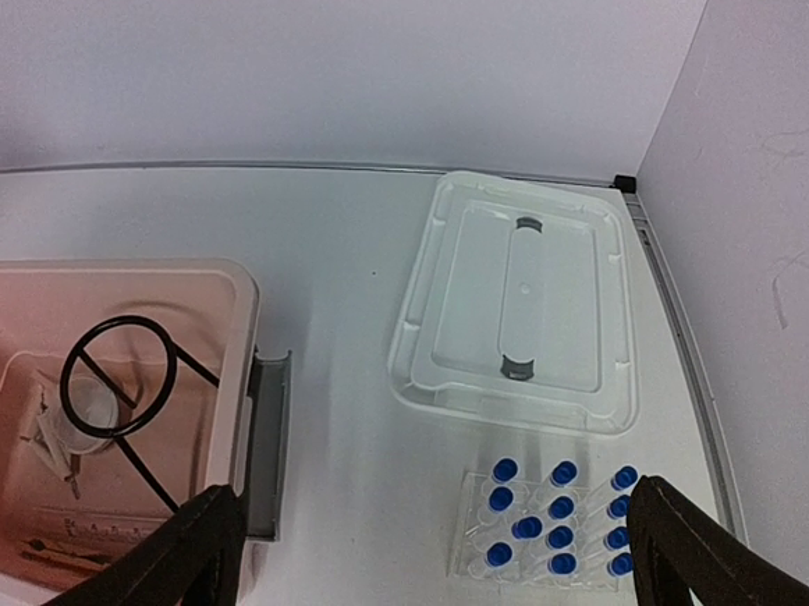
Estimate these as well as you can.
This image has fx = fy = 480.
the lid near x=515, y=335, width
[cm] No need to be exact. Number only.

22

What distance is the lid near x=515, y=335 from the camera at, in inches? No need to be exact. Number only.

17

